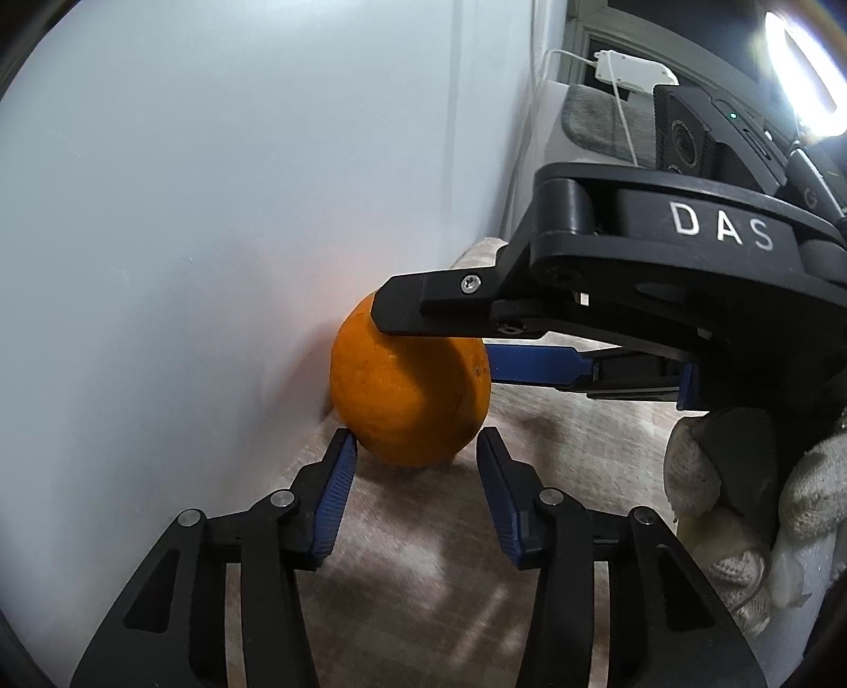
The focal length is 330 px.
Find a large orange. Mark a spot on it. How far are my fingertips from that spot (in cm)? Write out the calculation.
Where the fingertips would meet: pixel (417, 436), depth ≈ 13.1 cm
Large orange: pixel (413, 397), depth ≈ 10.6 cm
Ahead = object depth - fingertip depth = 10.6 - 13.1 = -2.5 cm
Right of the fingertips ≈ -0.1 cm
Down from the fingertips ≈ -2.0 cm
Total distance = √(ahead² + right² + down²) = √((-2.5)² + (-0.1)² + (-2.0)²) = 3.2 cm
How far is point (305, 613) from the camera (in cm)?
9.6
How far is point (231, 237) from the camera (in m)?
0.070
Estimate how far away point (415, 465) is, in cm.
12.2
